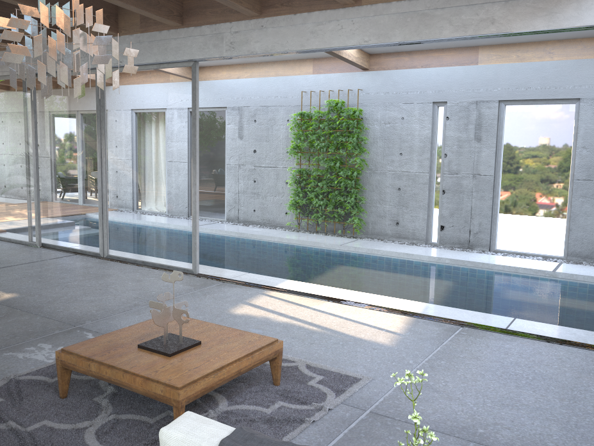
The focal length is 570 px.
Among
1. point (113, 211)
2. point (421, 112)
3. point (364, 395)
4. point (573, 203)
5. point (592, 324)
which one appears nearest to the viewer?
point (364, 395)

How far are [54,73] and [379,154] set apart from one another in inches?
319

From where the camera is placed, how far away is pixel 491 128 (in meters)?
9.26

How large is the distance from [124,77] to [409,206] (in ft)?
17.2

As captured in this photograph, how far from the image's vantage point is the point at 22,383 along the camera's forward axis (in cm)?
400

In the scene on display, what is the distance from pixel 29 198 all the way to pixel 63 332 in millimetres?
4807

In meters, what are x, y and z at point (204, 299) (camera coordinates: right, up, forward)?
(-1.03, -0.85, 6.28)

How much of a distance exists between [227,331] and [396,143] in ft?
22.3

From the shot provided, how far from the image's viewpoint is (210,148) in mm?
12561

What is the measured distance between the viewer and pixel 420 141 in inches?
391

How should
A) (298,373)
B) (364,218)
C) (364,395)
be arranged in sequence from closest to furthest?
(364,395)
(298,373)
(364,218)

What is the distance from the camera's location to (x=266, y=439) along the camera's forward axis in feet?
7.48

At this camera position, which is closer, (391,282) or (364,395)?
(364,395)

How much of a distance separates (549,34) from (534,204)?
2597 mm

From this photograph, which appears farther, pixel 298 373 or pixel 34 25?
pixel 298 373

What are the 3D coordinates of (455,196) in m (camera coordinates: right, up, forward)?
(2.69, 0.45, 9.69)

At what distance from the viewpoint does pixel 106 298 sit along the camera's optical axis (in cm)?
622

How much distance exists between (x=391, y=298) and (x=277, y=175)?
5.63m

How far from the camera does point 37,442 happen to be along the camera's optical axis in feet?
10.6

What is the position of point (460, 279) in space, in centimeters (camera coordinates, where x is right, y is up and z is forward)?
(223, -77, 777)

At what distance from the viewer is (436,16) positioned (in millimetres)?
5313

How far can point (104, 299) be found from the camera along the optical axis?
20.3 feet

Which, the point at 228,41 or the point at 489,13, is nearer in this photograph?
the point at 489,13
